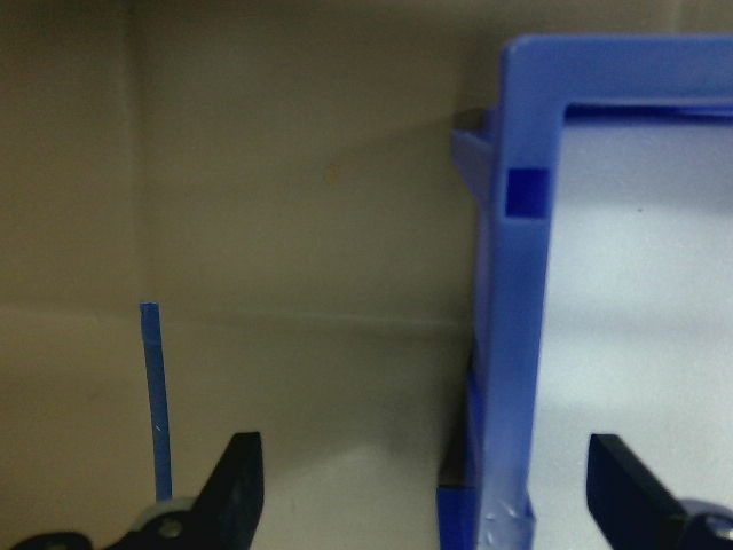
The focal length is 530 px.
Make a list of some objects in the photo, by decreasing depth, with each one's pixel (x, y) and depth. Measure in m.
- blue tape strip: [149, 312]; 0.269 m
- blue plastic bin: [509, 166]; 0.107 m

